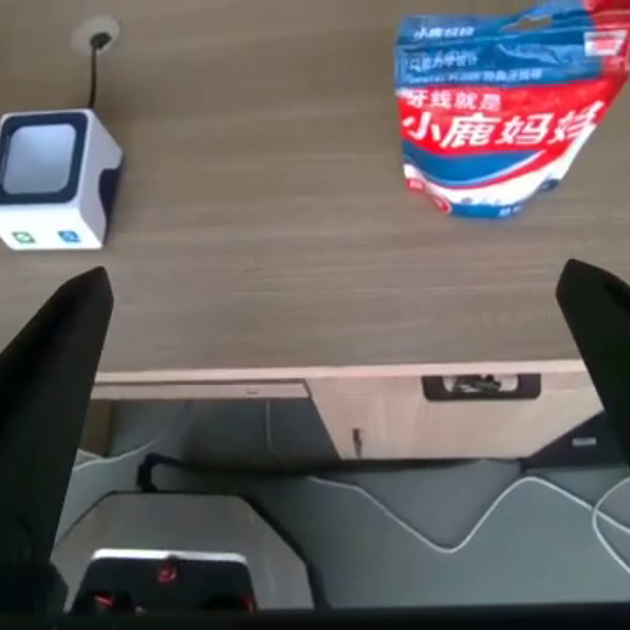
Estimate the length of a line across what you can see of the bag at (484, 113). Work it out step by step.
True span ≈ 14.0 cm
Endpoints: (401, 121), (612, 101)
Apparent span = √((612 − 401)² + (121 − 101)²) = 212 px
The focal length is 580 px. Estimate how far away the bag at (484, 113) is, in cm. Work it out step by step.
Distance = focal length × true span ÷ apparent span = 580 × 14.0 ÷ 212 = 38.3 cm
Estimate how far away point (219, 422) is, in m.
1.20
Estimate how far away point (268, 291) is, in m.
0.50
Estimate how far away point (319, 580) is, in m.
1.05
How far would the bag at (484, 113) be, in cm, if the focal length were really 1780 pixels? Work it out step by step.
Distance = focal length × true span ÷ apparent span = 1780 × 14.0 ÷ 212 = 117.5 cm
